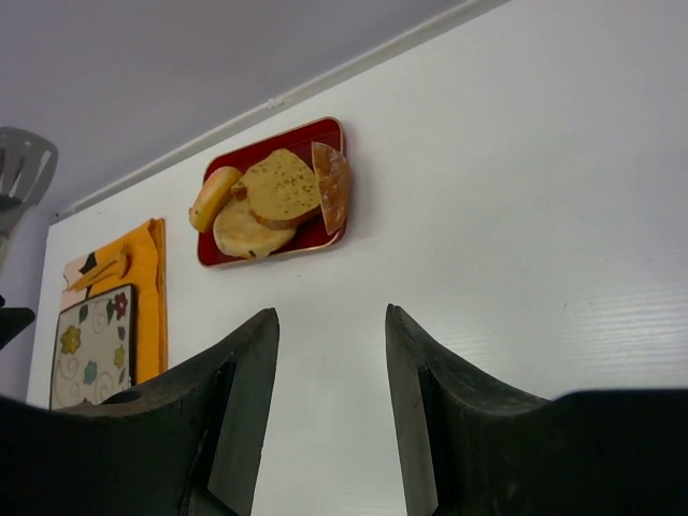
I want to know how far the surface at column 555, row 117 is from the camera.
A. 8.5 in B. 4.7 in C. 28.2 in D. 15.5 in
D
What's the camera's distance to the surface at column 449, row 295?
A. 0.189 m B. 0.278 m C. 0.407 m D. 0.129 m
C
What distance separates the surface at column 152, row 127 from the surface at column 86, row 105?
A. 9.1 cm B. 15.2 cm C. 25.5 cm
A
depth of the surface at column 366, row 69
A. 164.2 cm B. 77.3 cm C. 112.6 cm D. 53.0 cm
D
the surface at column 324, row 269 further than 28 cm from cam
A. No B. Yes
B
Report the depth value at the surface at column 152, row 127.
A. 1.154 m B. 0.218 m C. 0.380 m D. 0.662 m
D
